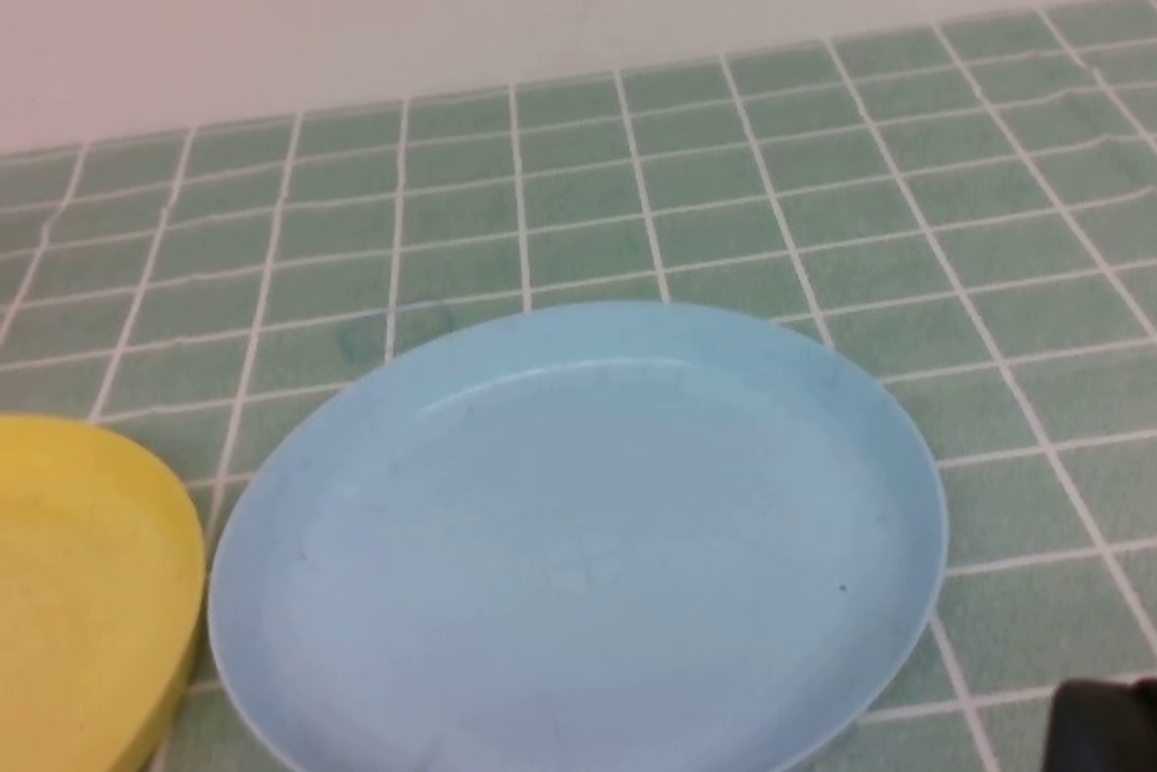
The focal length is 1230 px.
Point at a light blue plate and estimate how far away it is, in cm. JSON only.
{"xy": [595, 561], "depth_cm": 33.4}
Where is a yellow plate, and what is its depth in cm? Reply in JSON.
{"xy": [102, 540], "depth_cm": 35.4}
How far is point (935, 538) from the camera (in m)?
0.316
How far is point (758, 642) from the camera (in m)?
0.310
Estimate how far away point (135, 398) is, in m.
0.402
